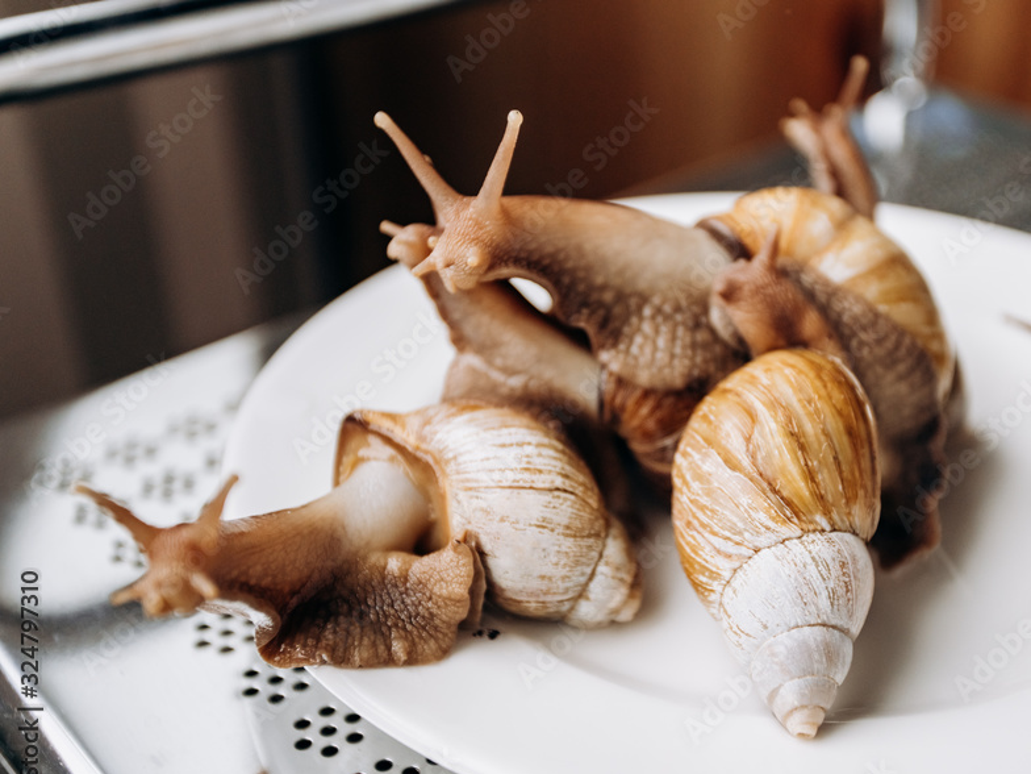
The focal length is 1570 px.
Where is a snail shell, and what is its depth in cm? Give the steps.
Pixel: (783, 524)
Edges: (772, 353), (796, 735)
Apparent size = sqrt((796 - 772)**2 + (735 - 353)**2) = 383 px
Actual size ~ 7.9 cm
Depth = focal length * actual size / apparent size = 1570 * 7.9 / 383 = 32.4 cm
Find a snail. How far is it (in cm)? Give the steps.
Pixel: (403, 542)
Edges: (115, 594), (612, 515)
Apparent size = sqrt((612 - 115)**2 + (594 - 515)**2) = 503 px
Actual size ~ 10.6 cm
Depth = focal length * actual size / apparent size = 1570 * 10.6 / 503 = 33.1 cm
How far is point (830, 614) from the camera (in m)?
0.32
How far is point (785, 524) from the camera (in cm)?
32.0
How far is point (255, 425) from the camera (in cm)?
38.2
